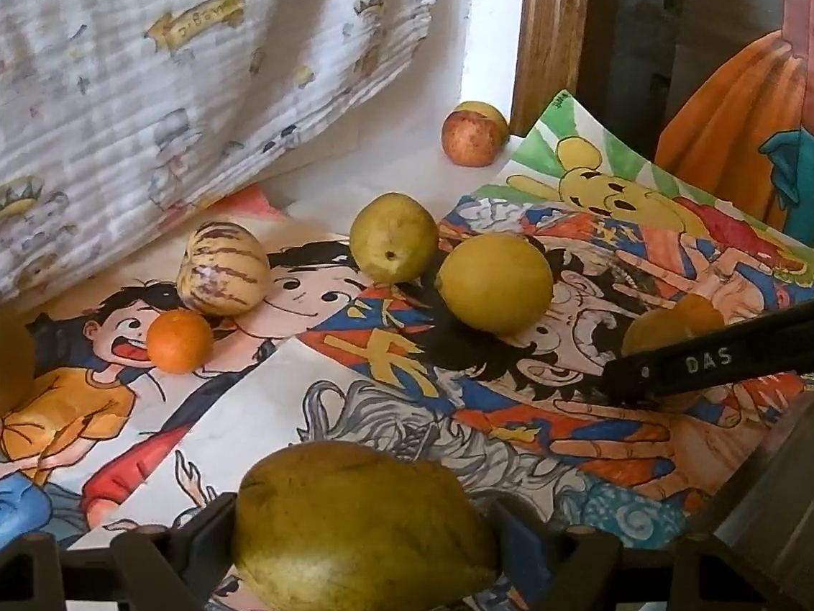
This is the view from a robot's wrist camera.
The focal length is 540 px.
[request] Switching this landscape shot to portrait by rotating it 90 degrees to the right, is the pale yellow fruit @ (x=495, y=283) above or below the striped round fruit @ (x=223, y=276)?
[reply] below
[request] If you're looking at the pale yellow fruit @ (x=495, y=283) in the image and want to look at the small orange fruit @ (x=180, y=338) next, which way do you shift your gaze, right or left?
[reply] left
[request] Nudging the striped round fruit @ (x=223, y=276) so it sits further from the image's vertical centre line means moving it which way, left or right?
[reply] left
